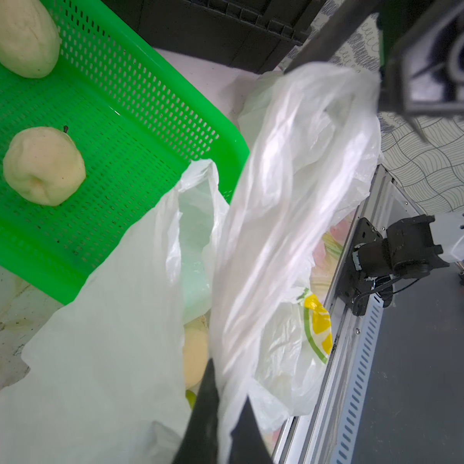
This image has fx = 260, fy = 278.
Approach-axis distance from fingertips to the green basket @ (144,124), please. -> Approximately 33.0 cm.
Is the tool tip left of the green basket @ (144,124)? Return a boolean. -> False
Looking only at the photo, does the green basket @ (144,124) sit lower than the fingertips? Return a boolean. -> False.
